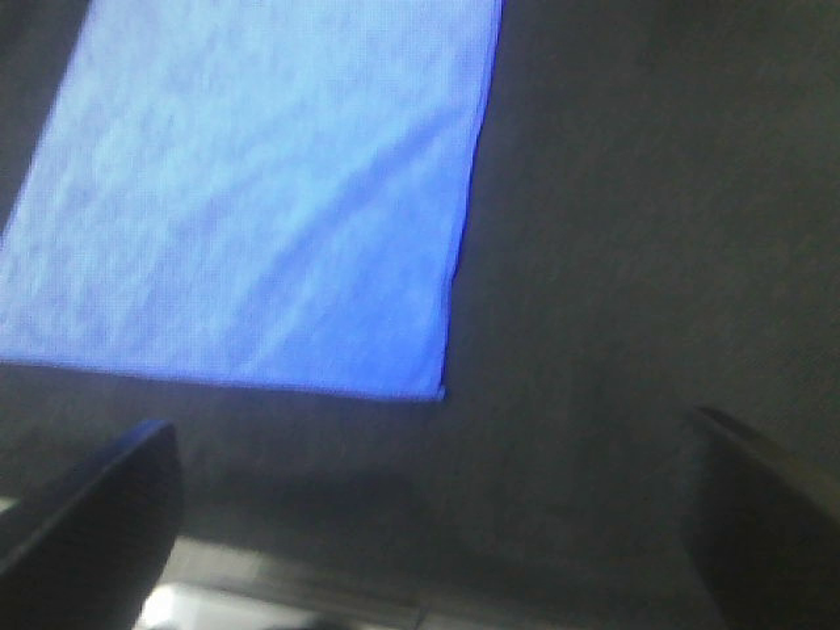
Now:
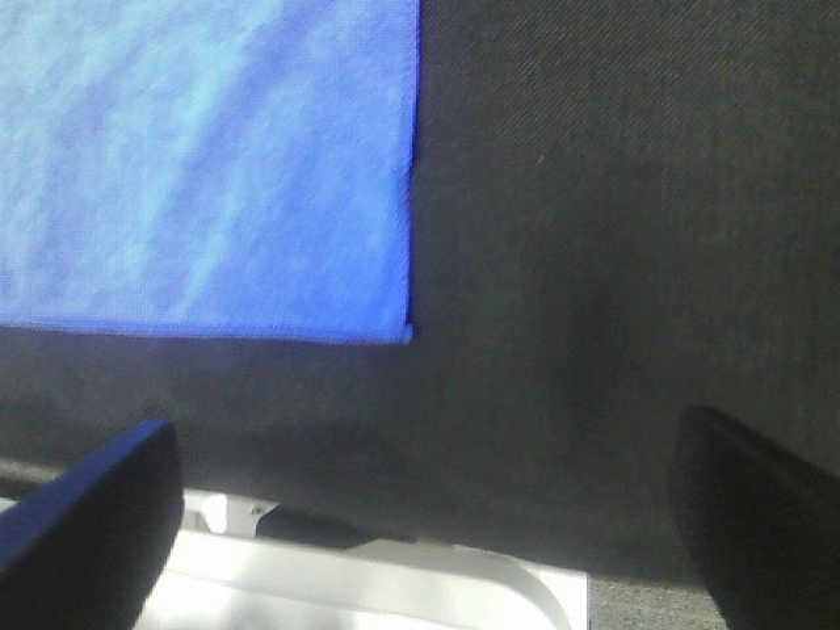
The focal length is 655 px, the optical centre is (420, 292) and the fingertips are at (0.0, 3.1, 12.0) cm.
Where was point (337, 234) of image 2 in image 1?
[390, 317]
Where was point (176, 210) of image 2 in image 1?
[262, 291]
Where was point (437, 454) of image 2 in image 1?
[455, 501]
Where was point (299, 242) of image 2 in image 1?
[359, 320]
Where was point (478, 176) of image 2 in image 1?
[504, 286]
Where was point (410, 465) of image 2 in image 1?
[429, 511]
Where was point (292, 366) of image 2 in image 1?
[336, 419]
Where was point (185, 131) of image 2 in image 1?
[281, 236]
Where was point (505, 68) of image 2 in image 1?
[531, 215]
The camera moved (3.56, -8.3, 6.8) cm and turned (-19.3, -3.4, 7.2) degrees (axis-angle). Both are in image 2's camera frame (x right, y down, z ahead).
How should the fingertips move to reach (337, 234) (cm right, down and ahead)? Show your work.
Match in image 1: (390, 317)
Lens distortion: small
Corrected for the turn = (390, 317) rotated by (19.3, 3.4, -7.2) degrees = (418, 92)
Shift in y = 92 − 234 = -142 px
Pixels from centre = 92 − 292 = -200 px
Depth = (focal length × move down − pixels from centre × move ahead) ÷ shift = (655 × (-8.3) − (-200) × 6.8) ÷ (-142) = (-5436.5 − (-1360)) ÷ (-142) = -4076.5 ÷ (-142) = 28.7 cm
Right of the camera = (x − centre x) × depth ÷ focal length = (337 − 420) × 28.7 ÷ 655 = -3.6 cm
Down from the camera = (y − centre y) × depth ÷ focal length = (234 − 292) × 28.7 ÷ 655 = -2.5 cm
Offset = (right, down, depth) − fingertips = (-3.6, -2.5, 28.7) − (0.0, 3.1, 12.0) = (-3.6, -5.6, 16.7) cm
If I closed now, would that point be between the fingertips? no
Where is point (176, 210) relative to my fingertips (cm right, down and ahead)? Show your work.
Match in image 1: (262, 291)
Lens distortion: small
Corrected for the turn = (262, 291) rotated by (19.3, 3.4, -7.2) degrees = (282, 82)
Shift in y = 82 − 210 = -128 px
Pixels from centre = 82 − 292 = -210 px
Depth = (focal length × move down − pixels from centre × move ahead) ÷ shift = (655 × (-8.3) − (-210) × 6.8) ÷ (-128) = (-5436.5 − (-1428)) ÷ (-128) = -4008.5 ÷ (-128) = 31.3 cm
Right of the camera = (x − centre x) × depth ÷ focal length = (176 − 420) × 31.3 ÷ 655 = -11.7 cm
Down from the camera = (y − centre y) × depth ÷ focal length = (210 − 292) × 31.3 ÷ 655 = -3.9 cm
Offset = (right, down, depth) − fingertips = (-11.7, -3.9, 31.3) − (0.0, 3.1, 12.0) = (-11.7, -7.0, 19.3) cm
If I closed now, would that point be between the fingertips? no
